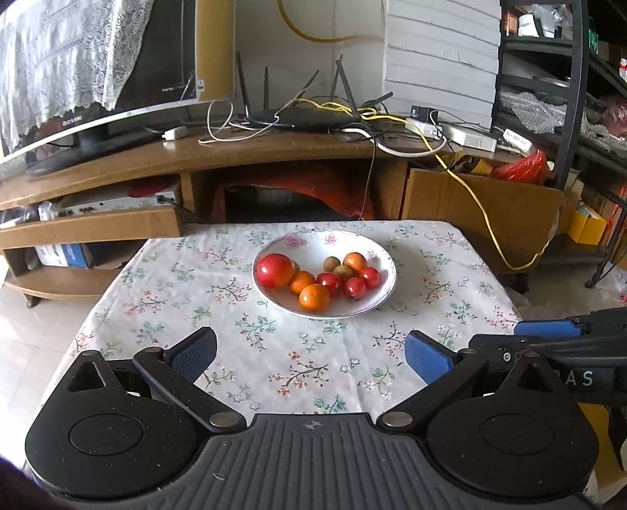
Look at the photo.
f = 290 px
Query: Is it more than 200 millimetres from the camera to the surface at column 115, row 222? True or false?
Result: true
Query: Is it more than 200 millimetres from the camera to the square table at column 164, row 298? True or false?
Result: true
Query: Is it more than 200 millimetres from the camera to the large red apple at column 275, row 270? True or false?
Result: true
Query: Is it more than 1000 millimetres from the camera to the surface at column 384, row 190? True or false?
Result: false
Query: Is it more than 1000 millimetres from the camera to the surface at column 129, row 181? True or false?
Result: false
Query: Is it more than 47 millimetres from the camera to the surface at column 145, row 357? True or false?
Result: true
